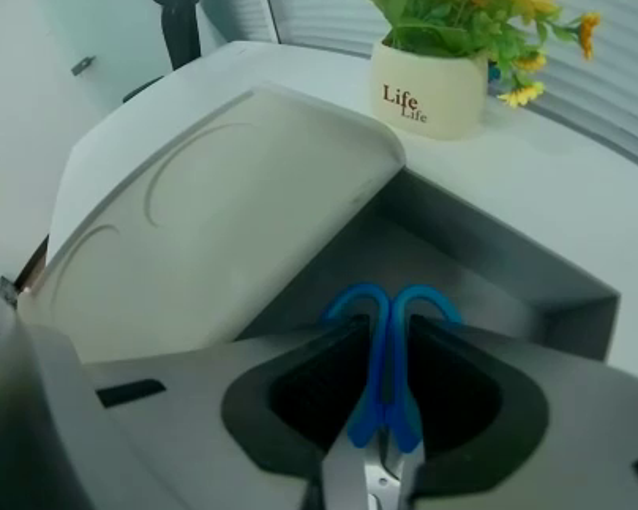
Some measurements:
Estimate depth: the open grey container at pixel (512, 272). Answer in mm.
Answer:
About 97 millimeters.
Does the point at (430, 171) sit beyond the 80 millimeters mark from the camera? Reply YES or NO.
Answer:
YES.
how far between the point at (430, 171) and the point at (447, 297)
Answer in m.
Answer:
About 0.109 meters.
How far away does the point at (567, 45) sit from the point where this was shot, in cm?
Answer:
About 10.1 centimeters.
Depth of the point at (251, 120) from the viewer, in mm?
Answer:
About 141 millimeters.
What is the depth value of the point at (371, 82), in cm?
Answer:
About 19.0 centimeters.
